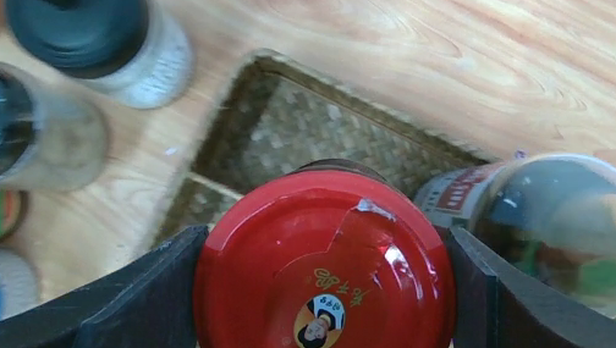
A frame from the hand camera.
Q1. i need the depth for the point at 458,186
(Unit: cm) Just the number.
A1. 25.9

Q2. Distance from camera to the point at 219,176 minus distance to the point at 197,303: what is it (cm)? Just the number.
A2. 22.0

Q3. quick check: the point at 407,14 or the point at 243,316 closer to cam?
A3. point at 243,316

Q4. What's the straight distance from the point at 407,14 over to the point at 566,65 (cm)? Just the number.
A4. 11.6

